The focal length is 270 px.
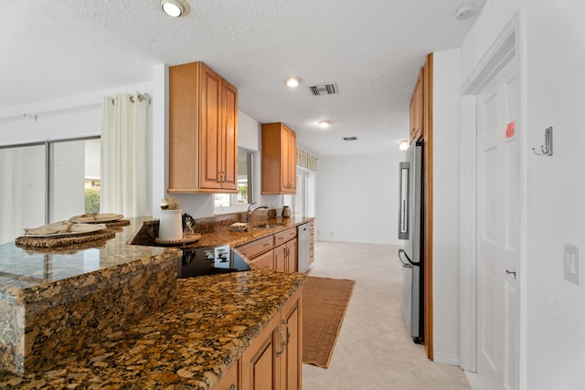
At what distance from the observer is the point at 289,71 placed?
2389 millimetres

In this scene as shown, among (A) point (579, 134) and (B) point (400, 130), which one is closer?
(A) point (579, 134)

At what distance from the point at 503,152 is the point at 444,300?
1.14 metres

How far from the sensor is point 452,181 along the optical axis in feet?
6.57

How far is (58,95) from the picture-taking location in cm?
293

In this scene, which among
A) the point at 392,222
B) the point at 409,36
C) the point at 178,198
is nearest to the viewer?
the point at 409,36

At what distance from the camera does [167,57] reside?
84.4 inches

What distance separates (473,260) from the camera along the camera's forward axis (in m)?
1.87

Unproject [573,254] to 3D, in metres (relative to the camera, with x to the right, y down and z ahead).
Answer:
(0.85, 0.18, 0.81)

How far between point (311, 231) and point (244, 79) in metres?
3.05

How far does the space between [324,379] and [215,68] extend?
259 cm

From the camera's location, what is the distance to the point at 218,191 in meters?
2.53

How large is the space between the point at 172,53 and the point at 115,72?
2.39 feet

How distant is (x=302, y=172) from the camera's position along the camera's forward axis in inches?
279

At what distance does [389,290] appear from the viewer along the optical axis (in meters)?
3.57

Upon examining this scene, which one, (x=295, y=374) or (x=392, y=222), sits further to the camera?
(x=392, y=222)

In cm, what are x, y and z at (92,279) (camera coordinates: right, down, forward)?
(-48, 20, 64)

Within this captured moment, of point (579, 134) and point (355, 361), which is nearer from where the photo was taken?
point (579, 134)

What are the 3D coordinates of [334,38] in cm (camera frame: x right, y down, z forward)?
(29, -110, 188)

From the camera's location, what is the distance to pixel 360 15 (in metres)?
1.63

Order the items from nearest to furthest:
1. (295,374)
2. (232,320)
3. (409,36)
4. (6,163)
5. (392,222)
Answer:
1. (232,320)
2. (295,374)
3. (409,36)
4. (6,163)
5. (392,222)

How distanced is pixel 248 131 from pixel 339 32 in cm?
218

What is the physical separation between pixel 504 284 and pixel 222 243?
1894 mm
